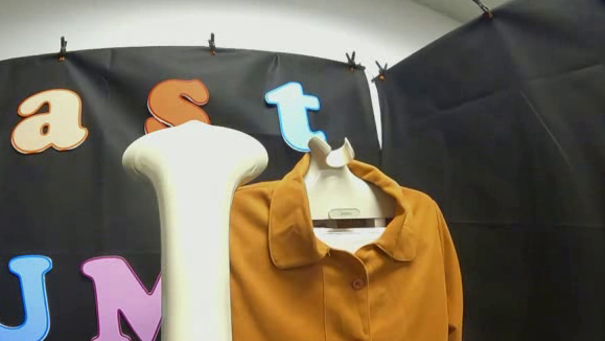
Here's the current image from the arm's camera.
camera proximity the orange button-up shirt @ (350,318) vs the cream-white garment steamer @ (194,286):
cream-white garment steamer
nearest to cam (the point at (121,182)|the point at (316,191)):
point at (316,191)
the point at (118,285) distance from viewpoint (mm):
774
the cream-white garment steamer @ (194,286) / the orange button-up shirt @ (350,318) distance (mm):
359
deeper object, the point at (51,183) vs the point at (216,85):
point at (216,85)
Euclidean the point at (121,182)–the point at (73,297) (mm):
402
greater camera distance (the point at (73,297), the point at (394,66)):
point at (394,66)
